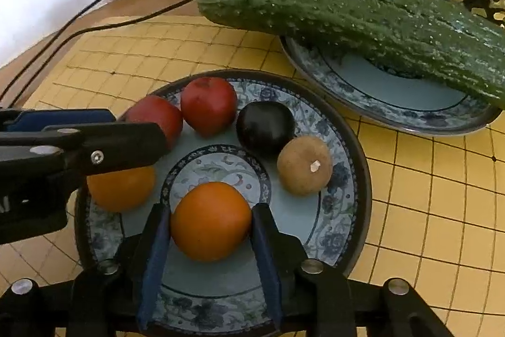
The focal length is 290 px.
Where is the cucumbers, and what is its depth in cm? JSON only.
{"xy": [392, 32], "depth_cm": 11.8}
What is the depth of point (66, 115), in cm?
12.8
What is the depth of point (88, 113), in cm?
13.7
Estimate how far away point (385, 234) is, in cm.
11.3
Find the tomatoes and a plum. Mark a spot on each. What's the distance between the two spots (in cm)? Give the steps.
Tomatoes: pixel (210, 105), depth ≈ 14.5 cm
Plum: pixel (266, 127), depth ≈ 13.3 cm
Difference in the image plane ≈ 2.8 cm
Depth difference = 14.5 − 13.3 = 1.2 cm
Straight-line distance = √(difference in the image plane² + depth difference²) = √(2.8² + 1.2²) = 3.0 cm
